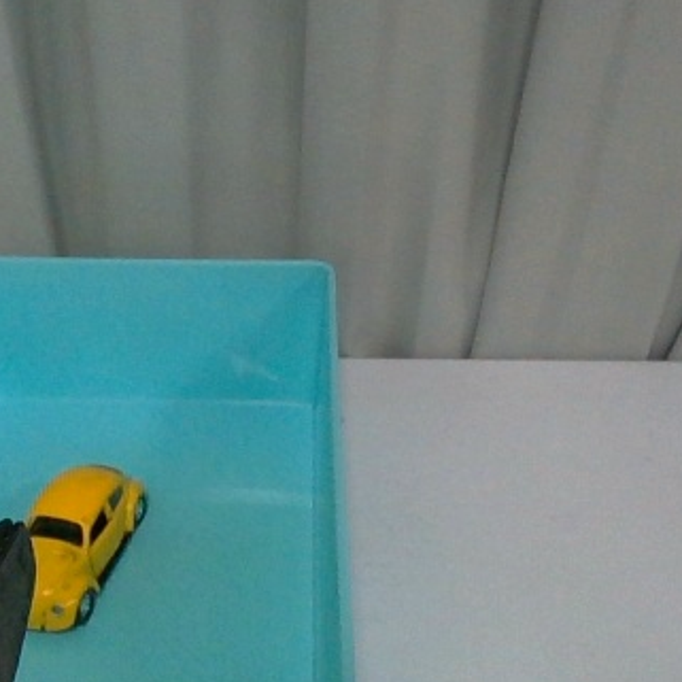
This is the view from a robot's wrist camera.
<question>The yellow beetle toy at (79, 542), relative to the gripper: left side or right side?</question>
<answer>left</answer>
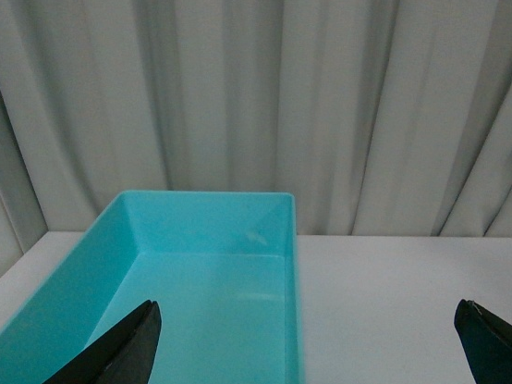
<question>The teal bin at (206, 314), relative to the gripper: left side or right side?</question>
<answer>left</answer>
